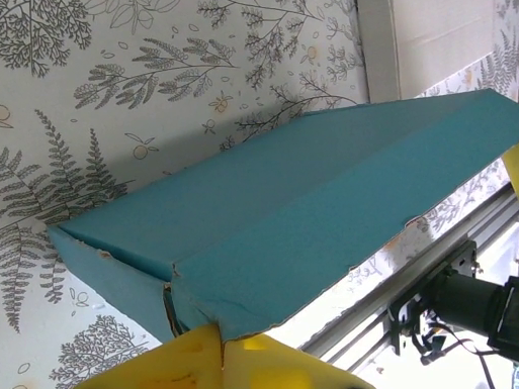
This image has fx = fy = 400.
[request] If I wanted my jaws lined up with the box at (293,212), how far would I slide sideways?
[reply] Right: 0.021 metres
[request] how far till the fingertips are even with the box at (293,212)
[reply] Around 0.033 metres
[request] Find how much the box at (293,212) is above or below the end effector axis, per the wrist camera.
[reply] Up: 0.019 metres
